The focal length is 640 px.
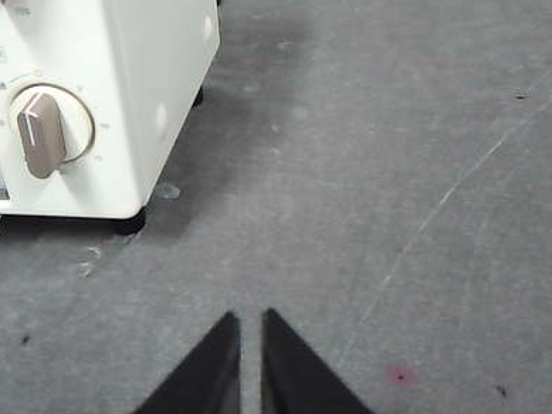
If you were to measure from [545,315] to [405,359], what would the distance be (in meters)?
0.067

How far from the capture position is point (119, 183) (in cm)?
28.7

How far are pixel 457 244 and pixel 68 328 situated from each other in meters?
0.188

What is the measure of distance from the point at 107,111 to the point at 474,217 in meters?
0.194

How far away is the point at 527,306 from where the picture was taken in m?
0.287

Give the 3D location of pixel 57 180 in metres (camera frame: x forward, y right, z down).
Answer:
(0.288, -0.100, -0.012)

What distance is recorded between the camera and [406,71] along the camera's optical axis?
482 mm

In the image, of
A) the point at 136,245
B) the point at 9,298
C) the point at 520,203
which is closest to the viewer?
the point at 9,298

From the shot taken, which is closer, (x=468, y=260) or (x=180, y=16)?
(x=468, y=260)

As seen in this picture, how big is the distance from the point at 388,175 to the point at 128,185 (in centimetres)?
15.7

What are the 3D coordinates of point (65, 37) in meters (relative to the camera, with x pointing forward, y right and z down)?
(0.245, -0.082, -0.066)

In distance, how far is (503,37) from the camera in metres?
0.527

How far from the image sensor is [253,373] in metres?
0.260

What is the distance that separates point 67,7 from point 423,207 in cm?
20.7

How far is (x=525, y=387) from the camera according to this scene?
0.254m

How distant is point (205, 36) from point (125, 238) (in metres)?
0.149

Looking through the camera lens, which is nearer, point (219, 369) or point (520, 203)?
point (219, 369)

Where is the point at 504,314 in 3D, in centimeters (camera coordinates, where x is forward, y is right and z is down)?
(28.5, 9.8, 4.6)

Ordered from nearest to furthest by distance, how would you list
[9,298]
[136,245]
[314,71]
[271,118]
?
[9,298], [136,245], [271,118], [314,71]

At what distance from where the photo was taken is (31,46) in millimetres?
248

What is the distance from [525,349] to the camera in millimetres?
268

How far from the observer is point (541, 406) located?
247 millimetres

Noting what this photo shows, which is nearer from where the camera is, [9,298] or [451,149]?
[9,298]
